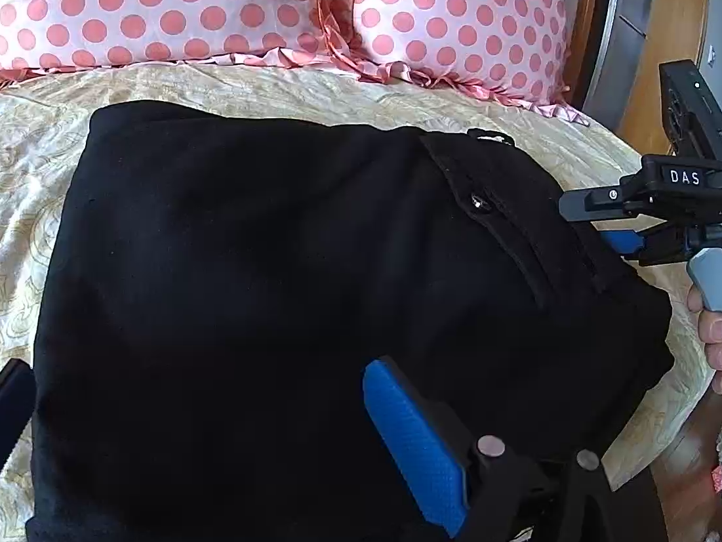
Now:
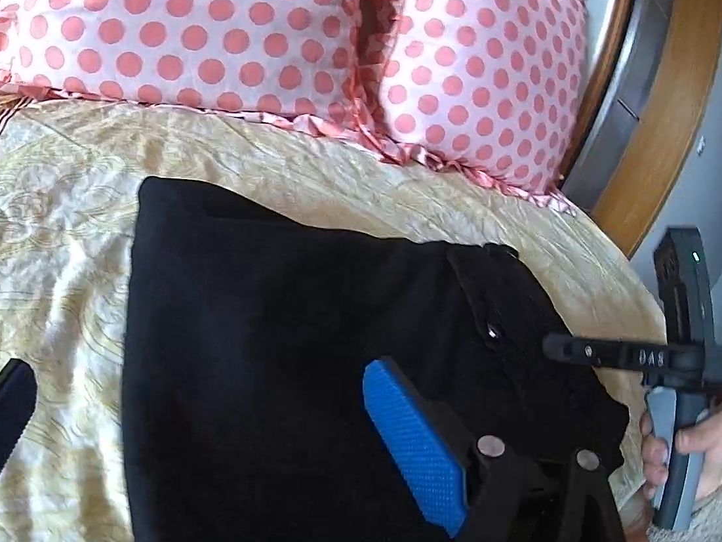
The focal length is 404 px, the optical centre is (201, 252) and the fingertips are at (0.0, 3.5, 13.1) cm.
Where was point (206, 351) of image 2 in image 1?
[129, 239]
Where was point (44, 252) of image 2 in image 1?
[7, 192]
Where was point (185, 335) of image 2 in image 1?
[110, 228]
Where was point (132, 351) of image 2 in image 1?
[62, 250]
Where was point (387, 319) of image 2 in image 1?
[340, 199]
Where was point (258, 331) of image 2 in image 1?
[182, 213]
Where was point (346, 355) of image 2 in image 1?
[293, 236]
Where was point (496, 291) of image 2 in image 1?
[486, 175]
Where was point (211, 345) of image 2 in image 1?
[134, 233]
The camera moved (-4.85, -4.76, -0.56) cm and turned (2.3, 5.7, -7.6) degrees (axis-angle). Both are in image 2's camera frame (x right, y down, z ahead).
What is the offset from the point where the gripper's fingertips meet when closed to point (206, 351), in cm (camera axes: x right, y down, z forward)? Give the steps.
Same point in image 1: (129, 239)
Lens distortion: small
With the camera's turn undone = (129, 239) rotated by (-2.3, -5.7, 7.6) degrees = (88, 243)
Parallax in x = 88 − 206 = -118 px
Pixels from centre = 88 − 201 = -113 px
Depth = (focal length × move right − pixels from centre × move ahead) / parallax = (404 × (-4.85) − (-113) × (-0.56)) / (-118) = (-1959.4 − 63.28) / (-118) = -2022.68 / (-118) = 17.1 cm
Right of the camera = (x − centre x) × depth / focal length = (206 − 201) × 17.1 / 404 = 0.2 cm
Down from the camera = (y − centre y) × depth / focal length = (351 − 252) × 17.1 / 404 = 4.2 cm
Offset = (right, down, depth) − fingertips = (0.2, 4.2, 17.1) − (0.0, 3.5, 13.1) = (0.2, 0.7, 4.0) cm
Between the fingers? no
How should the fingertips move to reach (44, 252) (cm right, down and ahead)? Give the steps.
Same point in image 1: (7, 192)
Lens distortion: too large to triangulate
Depth by eye ≈ 23.1 cm
Right of the camera ≈ -9.5 cm
Down from the camera ≈ 0.0 cm
Offset = (right, down, depth) − fingertips = (-9.5, 0.0, 23.1) − (0.0, 3.5, 13.1) = (-9.5, -3.5, 10.0) cm
Between the fingers? no
